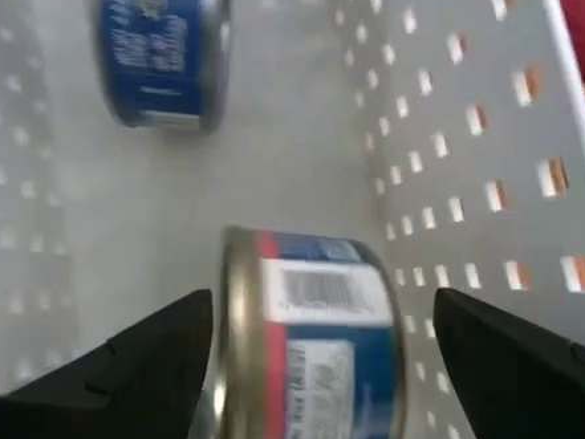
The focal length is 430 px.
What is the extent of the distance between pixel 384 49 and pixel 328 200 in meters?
0.065

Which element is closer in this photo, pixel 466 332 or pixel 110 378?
pixel 110 378

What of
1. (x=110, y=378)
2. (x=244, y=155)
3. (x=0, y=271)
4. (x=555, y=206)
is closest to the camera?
(x=110, y=378)

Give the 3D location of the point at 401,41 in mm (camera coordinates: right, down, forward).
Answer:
(35, -58, 140)

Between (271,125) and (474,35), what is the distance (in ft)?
0.338

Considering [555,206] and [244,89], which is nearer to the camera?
[555,206]

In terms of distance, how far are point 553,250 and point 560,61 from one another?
3.7cm

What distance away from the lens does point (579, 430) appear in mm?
61

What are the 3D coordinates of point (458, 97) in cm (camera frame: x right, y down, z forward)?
(4.4, -3.2, 11.5)

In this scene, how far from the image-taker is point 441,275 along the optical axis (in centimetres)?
14.3

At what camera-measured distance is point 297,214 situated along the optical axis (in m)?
0.188

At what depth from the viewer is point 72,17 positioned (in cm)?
18.8

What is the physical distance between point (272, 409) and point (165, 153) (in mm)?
126

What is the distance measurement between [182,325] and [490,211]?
81 millimetres

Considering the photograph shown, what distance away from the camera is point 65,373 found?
2.44 inches

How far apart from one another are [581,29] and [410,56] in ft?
0.253

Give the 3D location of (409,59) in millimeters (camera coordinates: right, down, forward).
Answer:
(37, -51, 138)

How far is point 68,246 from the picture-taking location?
175 mm

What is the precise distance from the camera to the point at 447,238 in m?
0.135

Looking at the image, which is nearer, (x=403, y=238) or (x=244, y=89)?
(x=403, y=238)

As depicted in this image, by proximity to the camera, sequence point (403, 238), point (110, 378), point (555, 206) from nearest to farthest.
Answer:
point (110, 378), point (555, 206), point (403, 238)

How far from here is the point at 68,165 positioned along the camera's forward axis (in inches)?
7.09

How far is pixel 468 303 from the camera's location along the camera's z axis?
96mm
